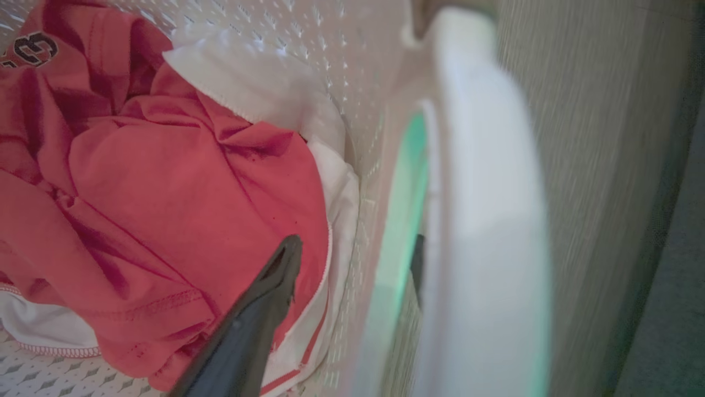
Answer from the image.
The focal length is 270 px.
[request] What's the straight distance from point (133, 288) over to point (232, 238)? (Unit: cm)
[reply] 4.7 cm
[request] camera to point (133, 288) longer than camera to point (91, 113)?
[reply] no
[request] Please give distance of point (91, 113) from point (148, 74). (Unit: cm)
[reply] 3.9 cm
